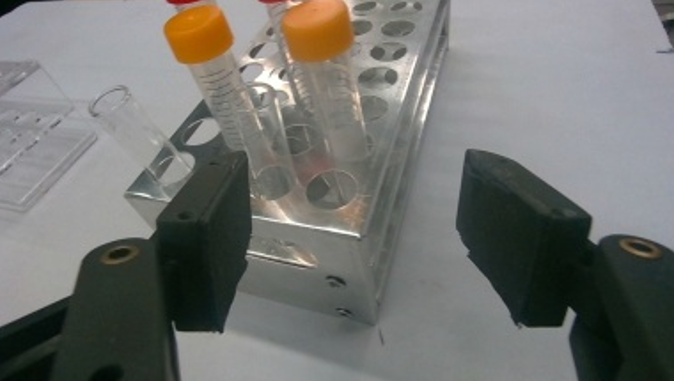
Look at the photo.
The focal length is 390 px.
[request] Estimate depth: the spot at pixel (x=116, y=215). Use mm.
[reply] Maybe 251 millimeters.
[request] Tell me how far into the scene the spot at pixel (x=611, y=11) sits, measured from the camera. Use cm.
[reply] Approximately 32.3 centimeters.
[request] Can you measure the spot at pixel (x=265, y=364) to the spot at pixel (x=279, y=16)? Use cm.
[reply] roughly 14.7 centimeters
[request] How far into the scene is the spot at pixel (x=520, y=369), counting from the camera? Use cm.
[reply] Somewhere near 16.0 centimeters.
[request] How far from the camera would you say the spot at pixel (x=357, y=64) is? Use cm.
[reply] Close to 19.3 centimeters.
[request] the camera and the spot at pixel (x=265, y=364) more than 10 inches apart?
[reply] No
